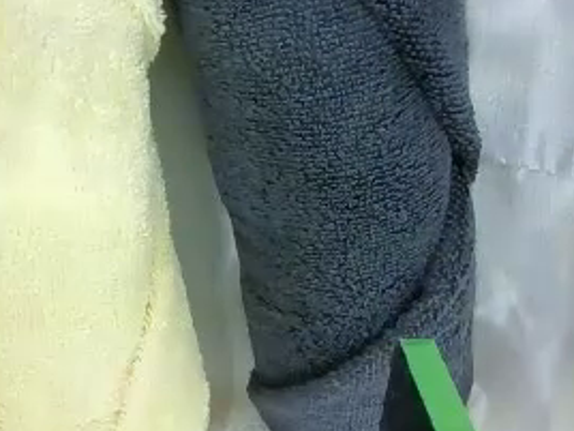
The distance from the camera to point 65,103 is 16.5 cm.
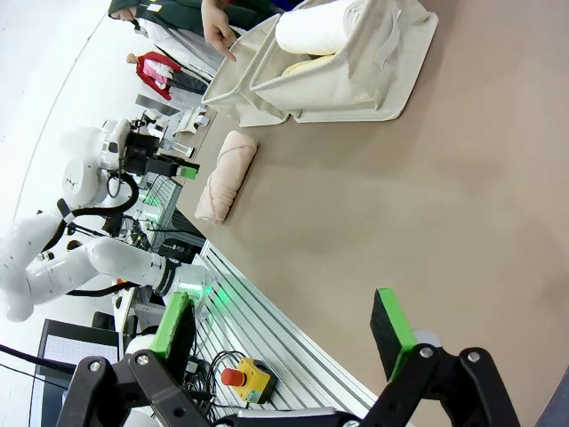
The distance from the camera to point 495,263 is 24.4 cm.
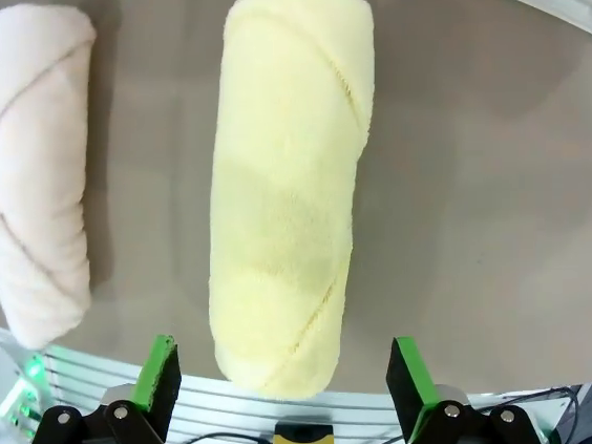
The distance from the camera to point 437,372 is 26.0 cm.
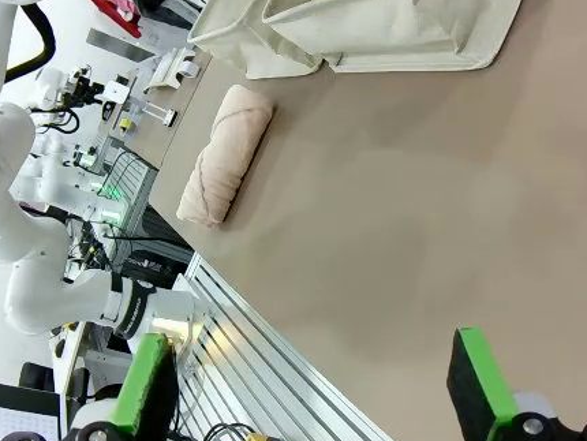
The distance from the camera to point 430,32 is 38.1 cm.
